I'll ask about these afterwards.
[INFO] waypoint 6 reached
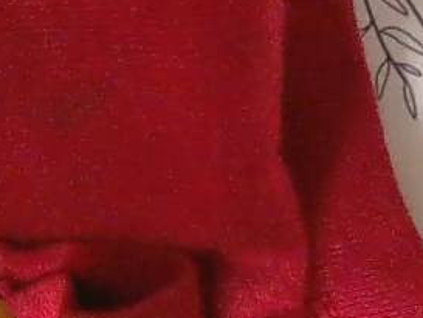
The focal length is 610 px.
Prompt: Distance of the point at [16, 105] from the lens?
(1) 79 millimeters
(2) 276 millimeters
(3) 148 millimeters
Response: 1

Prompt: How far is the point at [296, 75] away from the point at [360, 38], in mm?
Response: 9 millimeters

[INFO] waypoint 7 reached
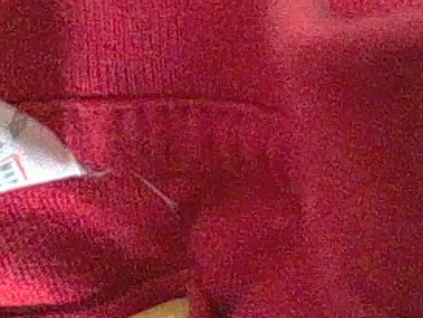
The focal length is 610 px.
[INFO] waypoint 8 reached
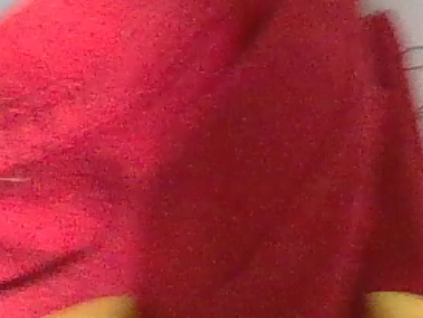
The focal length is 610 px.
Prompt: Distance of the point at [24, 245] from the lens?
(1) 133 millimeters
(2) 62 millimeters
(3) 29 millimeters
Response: 1

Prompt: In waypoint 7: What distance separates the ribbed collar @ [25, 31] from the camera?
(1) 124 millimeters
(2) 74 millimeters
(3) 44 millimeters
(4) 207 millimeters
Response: 2

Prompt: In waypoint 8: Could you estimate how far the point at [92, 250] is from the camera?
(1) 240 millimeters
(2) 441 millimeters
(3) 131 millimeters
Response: 3

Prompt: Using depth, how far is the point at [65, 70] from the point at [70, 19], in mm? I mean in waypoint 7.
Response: 7 millimeters

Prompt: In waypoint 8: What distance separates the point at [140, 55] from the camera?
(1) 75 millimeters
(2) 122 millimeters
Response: 2

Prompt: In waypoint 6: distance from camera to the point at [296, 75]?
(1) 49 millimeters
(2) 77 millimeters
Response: 2

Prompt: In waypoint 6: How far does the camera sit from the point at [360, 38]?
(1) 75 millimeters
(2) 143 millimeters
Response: 1

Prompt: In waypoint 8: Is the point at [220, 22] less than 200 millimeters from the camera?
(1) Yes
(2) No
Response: 1

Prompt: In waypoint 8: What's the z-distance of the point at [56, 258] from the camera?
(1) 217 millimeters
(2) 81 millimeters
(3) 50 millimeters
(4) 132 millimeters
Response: 4

